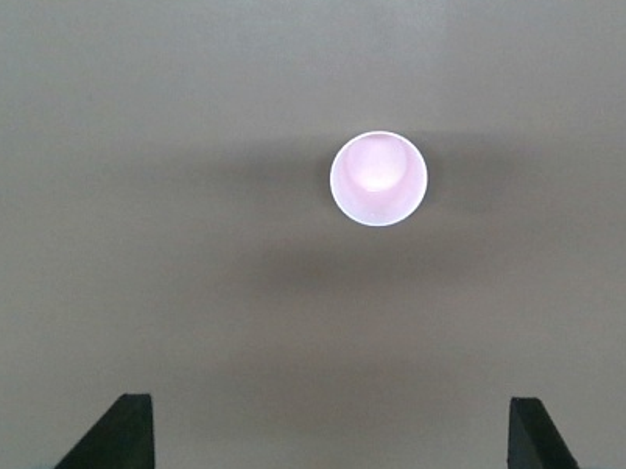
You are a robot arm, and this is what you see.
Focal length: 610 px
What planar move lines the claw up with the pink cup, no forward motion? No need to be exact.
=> 0.02m to the right, 0.04m up
